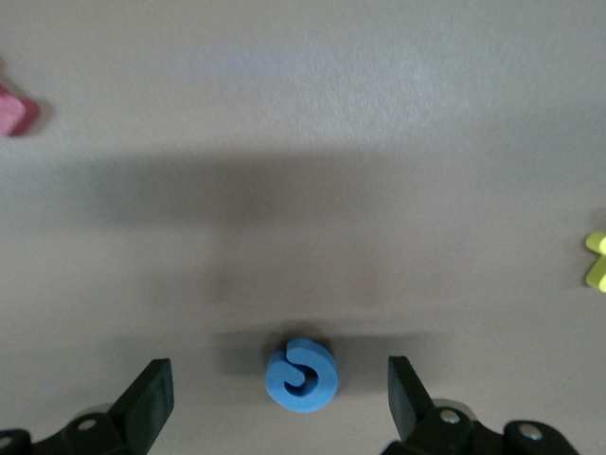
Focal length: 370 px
camera depth of the blue letter at <300, 376> = 16.0 cm
closest to lens, point <427, 328> or point <294, 30> = point <294, 30>
point <519, 23> z-depth = 13.6 cm
est. distance point <555, 359> to the blue letter at <300, 376> = 11.8 cm
point <391, 380>/point <555, 359> closer to camera = point <391, 380>
